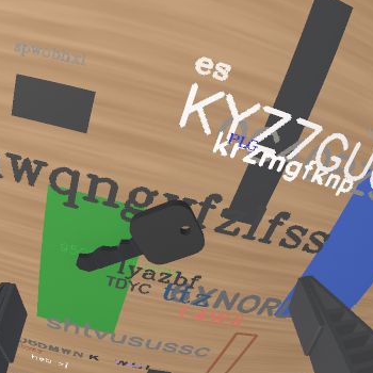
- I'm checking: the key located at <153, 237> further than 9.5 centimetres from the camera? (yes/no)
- yes
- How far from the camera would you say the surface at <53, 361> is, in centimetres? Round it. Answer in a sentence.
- Seen from the camera, the surface at <53, 361> lies at a depth of 17 centimetres.
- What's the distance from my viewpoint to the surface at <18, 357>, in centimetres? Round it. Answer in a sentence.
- The surface at <18, 357> appears at a camera distance of 17 centimetres.
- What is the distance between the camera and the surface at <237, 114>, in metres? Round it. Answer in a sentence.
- The distance from the camera to the surface at <237, 114> is 0.11 metres.
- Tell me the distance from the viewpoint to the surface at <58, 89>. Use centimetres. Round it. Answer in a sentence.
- From the viewpoint of this photo, the surface at <58, 89> is 10 centimetres away.
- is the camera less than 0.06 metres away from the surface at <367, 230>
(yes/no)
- no
